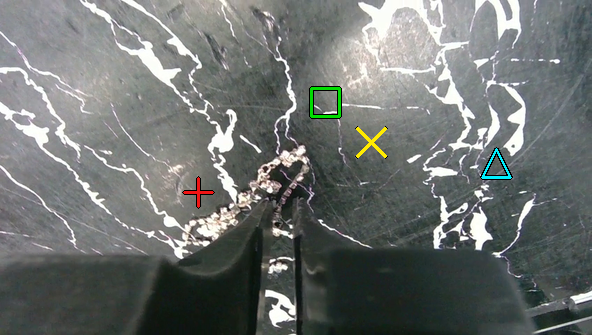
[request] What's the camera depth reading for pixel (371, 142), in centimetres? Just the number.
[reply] 13.4
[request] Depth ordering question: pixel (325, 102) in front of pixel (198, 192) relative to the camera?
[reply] Yes
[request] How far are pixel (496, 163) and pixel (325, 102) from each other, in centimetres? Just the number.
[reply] 8.7
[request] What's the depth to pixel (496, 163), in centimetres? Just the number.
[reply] 14.0
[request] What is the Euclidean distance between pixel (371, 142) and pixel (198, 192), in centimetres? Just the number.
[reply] 8.5
